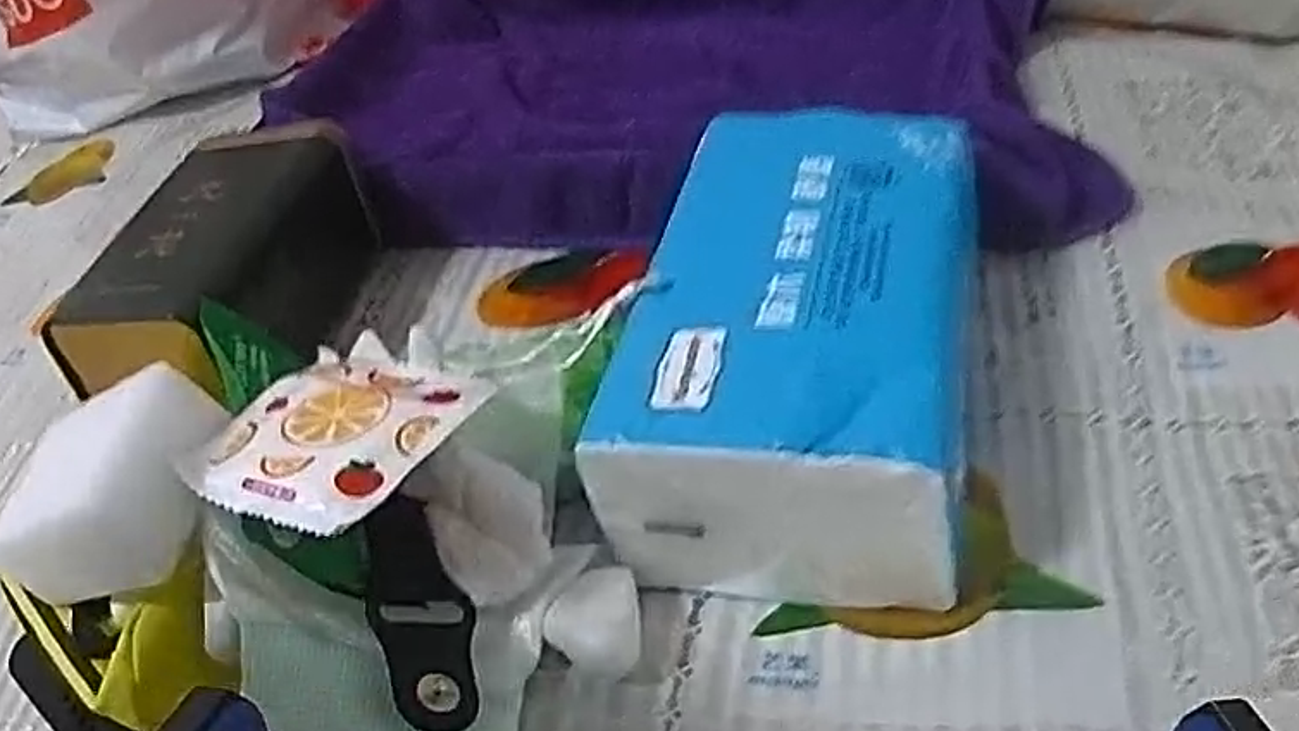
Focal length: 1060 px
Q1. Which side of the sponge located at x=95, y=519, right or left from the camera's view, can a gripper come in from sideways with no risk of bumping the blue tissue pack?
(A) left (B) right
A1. A

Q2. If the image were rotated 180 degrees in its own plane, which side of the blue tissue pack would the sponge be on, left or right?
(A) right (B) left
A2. A

